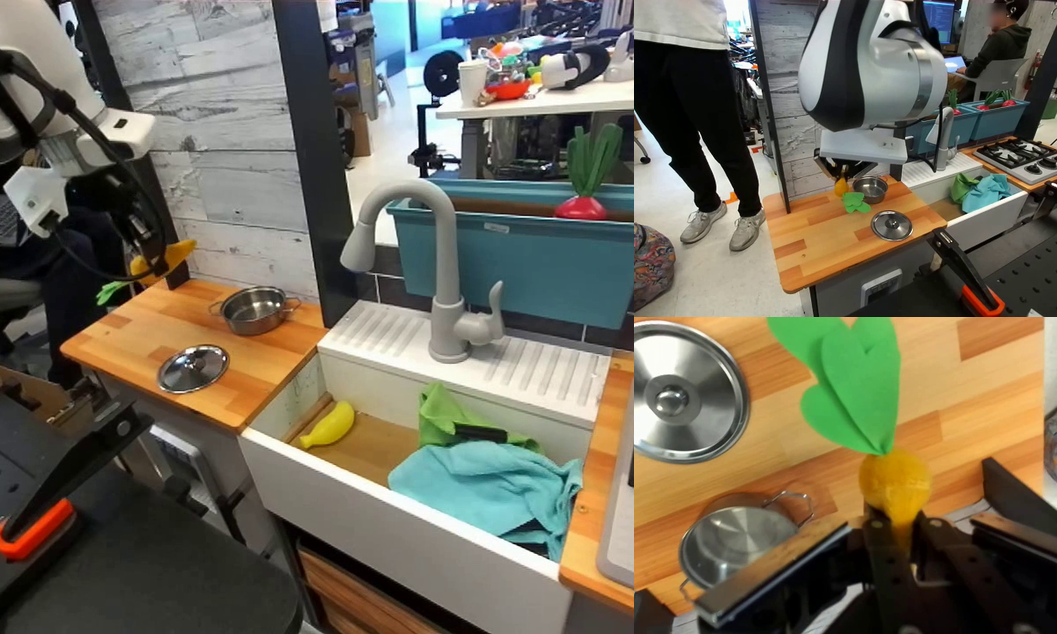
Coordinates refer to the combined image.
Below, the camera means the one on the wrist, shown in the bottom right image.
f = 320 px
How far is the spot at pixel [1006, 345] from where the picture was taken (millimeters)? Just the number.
246
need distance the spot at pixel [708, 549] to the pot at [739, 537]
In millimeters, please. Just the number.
29
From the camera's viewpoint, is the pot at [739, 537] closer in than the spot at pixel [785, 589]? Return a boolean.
False
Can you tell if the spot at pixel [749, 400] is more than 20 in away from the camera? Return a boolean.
False
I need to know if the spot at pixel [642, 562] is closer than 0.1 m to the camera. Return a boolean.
False
